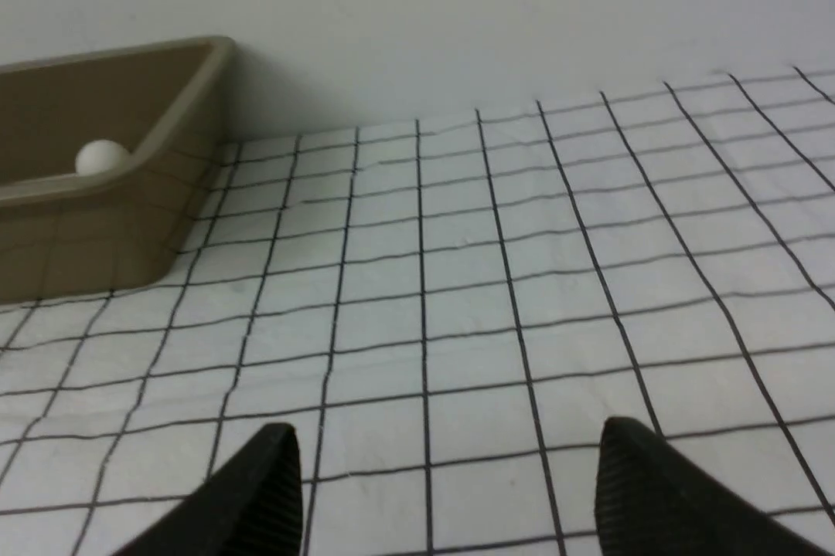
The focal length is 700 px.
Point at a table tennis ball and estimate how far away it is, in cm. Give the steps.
Pixel: (103, 153)
Opposite edges: (75, 162), (125, 149)
Size in the image = sqrt((125 - 75)^2 + (162 - 149)^2) = 52 px
Actual size: about 3.7 cm
Depth = focal length * actual size / size in the image = 700 * 3.7 / 52 = 49.8 cm
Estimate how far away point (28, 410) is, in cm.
35.5
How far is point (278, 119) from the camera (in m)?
0.569
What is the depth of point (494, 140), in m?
0.514
